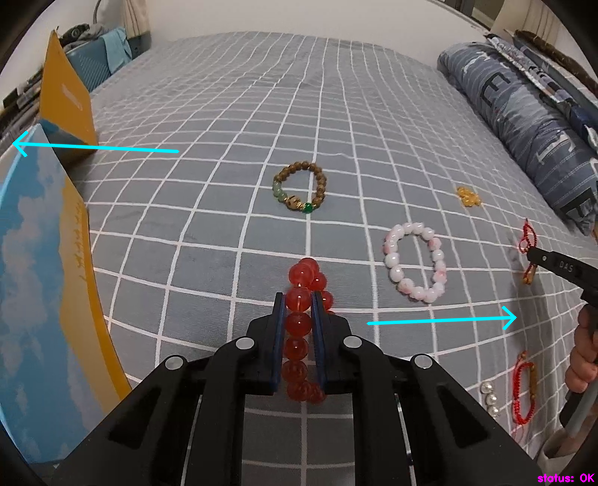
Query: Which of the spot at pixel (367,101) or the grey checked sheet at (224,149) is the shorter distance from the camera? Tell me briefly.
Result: The grey checked sheet at (224,149) is closer.
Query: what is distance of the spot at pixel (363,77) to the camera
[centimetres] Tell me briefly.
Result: Roughly 51.9 centimeters.
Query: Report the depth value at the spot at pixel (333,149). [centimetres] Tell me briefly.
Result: 26.2 centimeters or so.
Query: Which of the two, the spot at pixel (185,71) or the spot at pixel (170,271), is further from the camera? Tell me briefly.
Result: The spot at pixel (185,71) sits farther back.
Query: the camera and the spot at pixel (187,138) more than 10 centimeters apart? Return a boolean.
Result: true
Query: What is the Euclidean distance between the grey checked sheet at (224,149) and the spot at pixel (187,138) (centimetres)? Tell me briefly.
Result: Around 6.6 centimeters, point to point.
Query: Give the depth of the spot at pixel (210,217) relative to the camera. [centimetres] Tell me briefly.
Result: Approximately 18.2 centimeters.
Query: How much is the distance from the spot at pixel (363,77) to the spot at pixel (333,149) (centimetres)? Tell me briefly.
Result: Approximately 47.6 centimeters.
